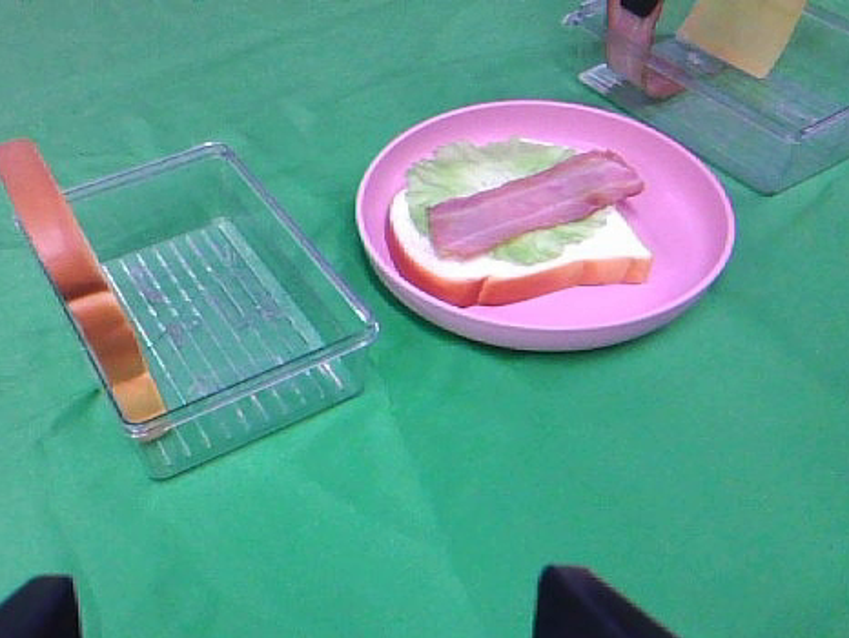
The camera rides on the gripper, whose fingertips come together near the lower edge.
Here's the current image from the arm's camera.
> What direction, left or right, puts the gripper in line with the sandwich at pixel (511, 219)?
Right
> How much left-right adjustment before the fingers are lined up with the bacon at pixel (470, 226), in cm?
9.9 centimetres right
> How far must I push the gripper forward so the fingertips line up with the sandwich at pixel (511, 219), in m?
Approx. 0.401 metres
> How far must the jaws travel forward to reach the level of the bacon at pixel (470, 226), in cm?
Approx. 39.9 centimetres
